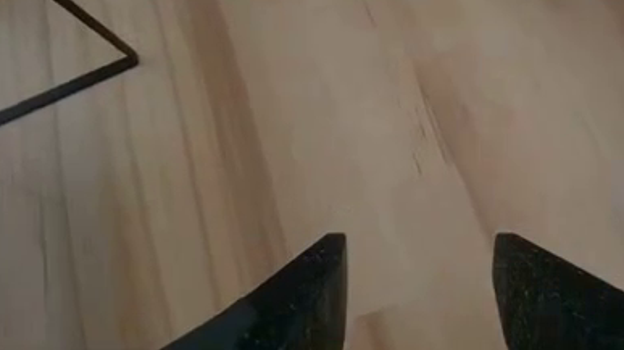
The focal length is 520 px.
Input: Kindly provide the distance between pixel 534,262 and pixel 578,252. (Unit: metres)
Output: 0.212 metres.
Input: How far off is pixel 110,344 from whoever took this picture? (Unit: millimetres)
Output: 338 millimetres.
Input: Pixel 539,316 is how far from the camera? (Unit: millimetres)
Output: 80 millimetres.
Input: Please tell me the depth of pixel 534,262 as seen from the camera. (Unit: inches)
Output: 3.4 inches.
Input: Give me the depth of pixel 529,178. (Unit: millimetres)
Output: 287 millimetres.
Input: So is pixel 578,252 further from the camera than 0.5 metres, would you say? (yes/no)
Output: No.
